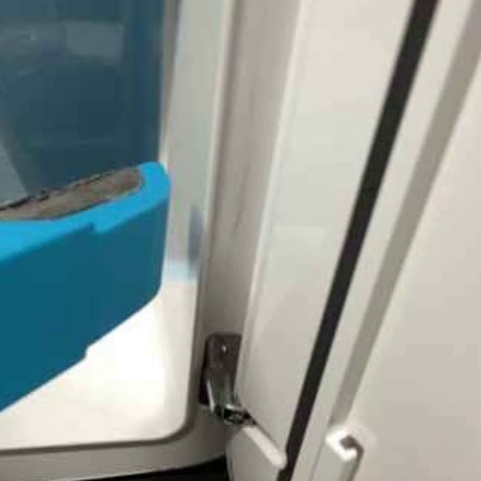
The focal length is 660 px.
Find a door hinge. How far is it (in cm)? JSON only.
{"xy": [221, 348], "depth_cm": 20.9}
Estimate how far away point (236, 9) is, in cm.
14.5
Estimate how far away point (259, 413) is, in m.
0.196
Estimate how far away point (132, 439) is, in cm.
23.6
